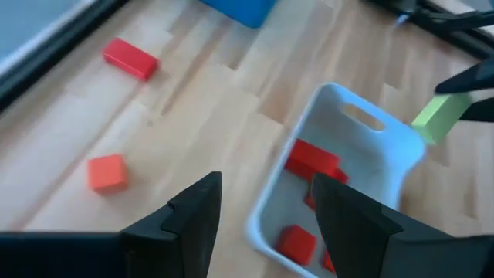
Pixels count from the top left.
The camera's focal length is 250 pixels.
Input: whats the distance gripper tips -> the orange block seen at (106,171)
Measure in centimeters. Roughly is fine. Spell it out.
Output: Nineteen centimetres.
Input: How far away along the pointing direction is the orange-red block seen at (311,161) from the gripper fingertips, in centimeters? Roughly is fine. Spell it out.
Output: Sixteen centimetres.
Input: State whether the orange-red block seen at (311,161) appears left or right of the gripper.
Output: Right.
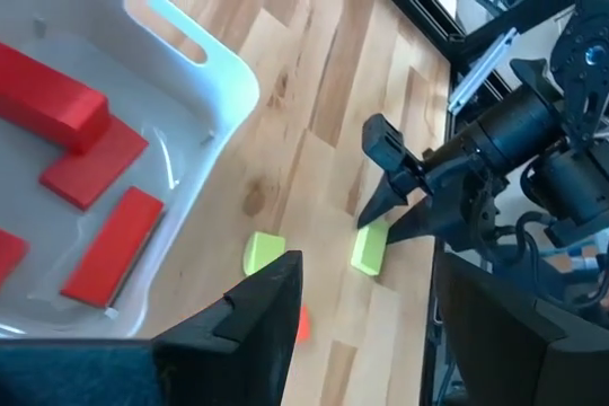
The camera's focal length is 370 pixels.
Input: whats the distance gripper tips -> the long red bar block seen at (29,94)
Measure in centimeters. Roughly is fine. Spell it out.
Output: Twenty-two centimetres.
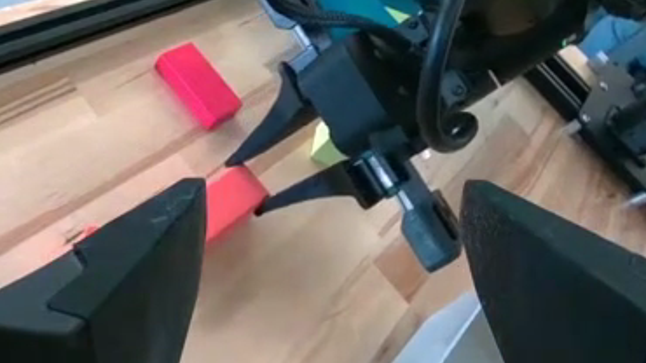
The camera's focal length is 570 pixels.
Input: whats the distance gripper tips -> the orange block seen at (238,192)
Measure in centimeters. Roughly is fine. Spell it out.
Output: Twenty-four centimetres.
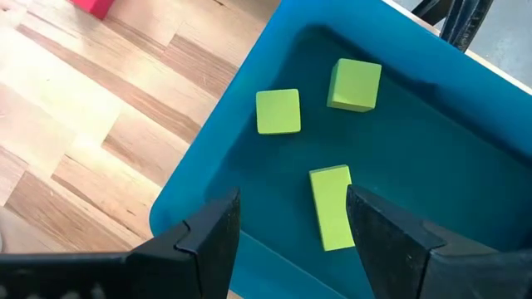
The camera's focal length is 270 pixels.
Input: whats the distance gripper tips -> the yellow-green block seen at (329,178)
Measure in centimeters. Roughly is fine. Spell it out.
Output: Nine centimetres.
